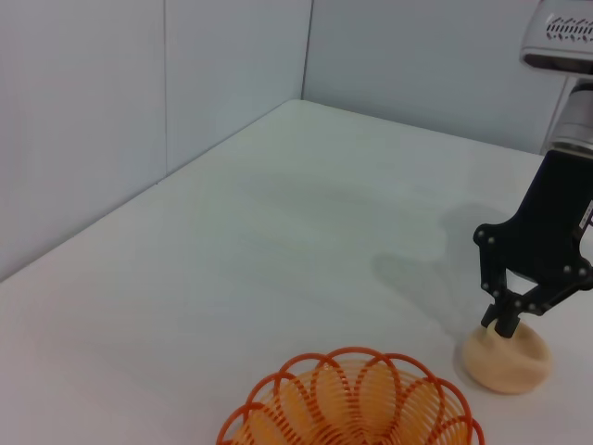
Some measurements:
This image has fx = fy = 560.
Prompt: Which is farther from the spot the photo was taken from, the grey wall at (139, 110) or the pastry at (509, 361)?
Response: The grey wall lies farther out.

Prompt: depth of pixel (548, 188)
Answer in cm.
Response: About 38.3 cm.

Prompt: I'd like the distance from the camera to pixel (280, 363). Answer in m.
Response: It's roughly 0.420 m from the lens.

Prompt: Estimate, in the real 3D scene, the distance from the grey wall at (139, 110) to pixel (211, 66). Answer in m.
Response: About 0.137 m apart.

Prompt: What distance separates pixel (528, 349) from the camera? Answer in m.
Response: It's about 0.418 m away.

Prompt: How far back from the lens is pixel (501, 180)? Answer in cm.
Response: I'd estimate 76.1 cm.

